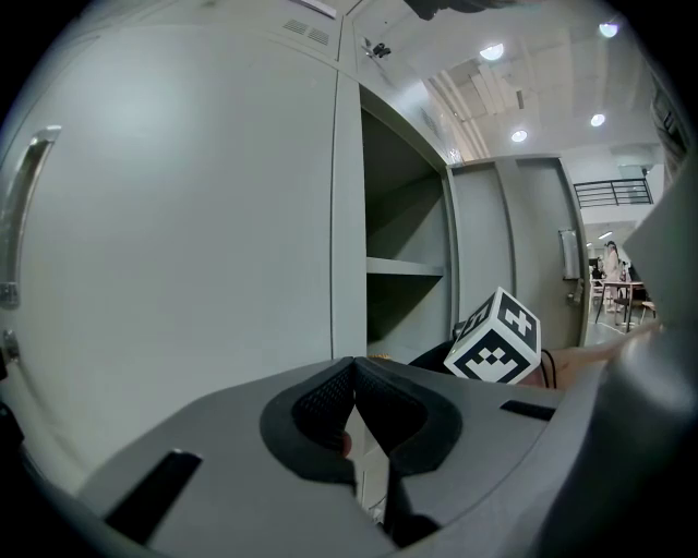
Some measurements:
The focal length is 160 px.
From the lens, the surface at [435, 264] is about 0.356 m away.
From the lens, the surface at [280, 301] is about 0.082 m away.
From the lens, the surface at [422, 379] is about 0.072 m away.
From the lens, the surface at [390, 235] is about 0.460 m away.
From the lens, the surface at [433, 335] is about 0.356 m away.
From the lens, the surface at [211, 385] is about 0.057 m away.
